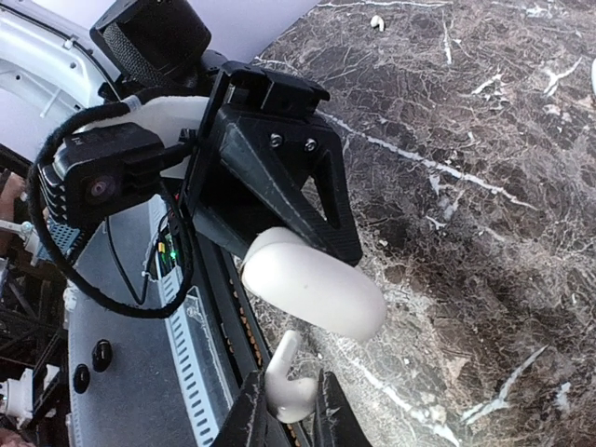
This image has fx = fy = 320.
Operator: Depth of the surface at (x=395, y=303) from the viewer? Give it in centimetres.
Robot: Somewhere near 22.4 cm.
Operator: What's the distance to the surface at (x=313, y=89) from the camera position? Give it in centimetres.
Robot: I'd estimate 15.9 cm.
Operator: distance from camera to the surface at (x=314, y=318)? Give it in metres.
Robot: Somewhere near 0.096 m.
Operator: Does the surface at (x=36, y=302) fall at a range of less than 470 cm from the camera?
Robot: yes
